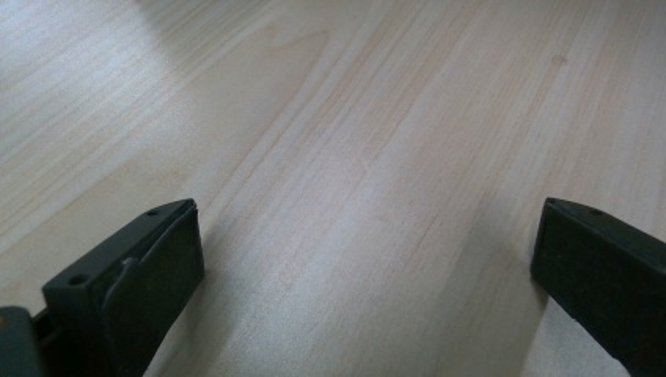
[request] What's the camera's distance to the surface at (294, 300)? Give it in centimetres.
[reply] approximately 9.4 cm
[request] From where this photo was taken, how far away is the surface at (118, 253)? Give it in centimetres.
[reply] approximately 6.1 cm
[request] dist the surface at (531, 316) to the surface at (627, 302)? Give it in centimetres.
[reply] approximately 3.3 cm
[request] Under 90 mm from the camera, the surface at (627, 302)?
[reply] yes
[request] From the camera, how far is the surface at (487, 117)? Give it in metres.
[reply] approximately 0.122 m
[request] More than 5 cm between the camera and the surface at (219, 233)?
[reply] yes
